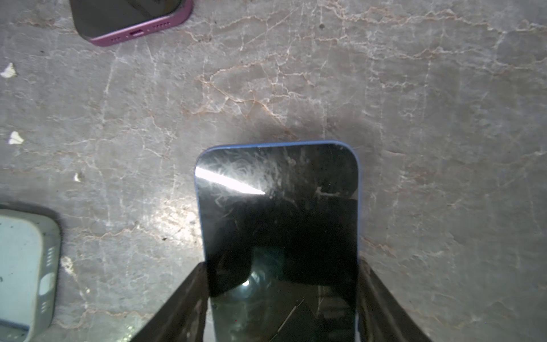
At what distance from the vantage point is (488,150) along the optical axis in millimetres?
104

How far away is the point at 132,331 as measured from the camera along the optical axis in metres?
0.120

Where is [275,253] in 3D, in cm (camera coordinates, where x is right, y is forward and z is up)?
(-0.2, 8.3, -3.6)

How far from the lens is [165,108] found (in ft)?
0.385

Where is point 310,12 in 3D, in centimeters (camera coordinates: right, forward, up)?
(1.7, 11.0, 8.1)

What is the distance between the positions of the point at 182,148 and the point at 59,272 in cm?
11.0

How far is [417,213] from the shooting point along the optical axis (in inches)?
4.22

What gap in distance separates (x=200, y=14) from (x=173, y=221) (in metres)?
0.117

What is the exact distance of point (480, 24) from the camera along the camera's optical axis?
0.104 m

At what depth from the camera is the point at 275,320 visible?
0.086m

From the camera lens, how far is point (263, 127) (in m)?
0.113

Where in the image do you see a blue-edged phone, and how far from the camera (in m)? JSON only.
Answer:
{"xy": [278, 213], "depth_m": 0.082}

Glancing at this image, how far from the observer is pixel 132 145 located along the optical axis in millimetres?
119

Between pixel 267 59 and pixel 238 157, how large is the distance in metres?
0.064

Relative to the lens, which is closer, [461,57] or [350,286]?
[350,286]

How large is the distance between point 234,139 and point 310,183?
0.057m

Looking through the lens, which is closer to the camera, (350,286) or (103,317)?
(350,286)

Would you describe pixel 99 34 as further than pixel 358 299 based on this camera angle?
Yes
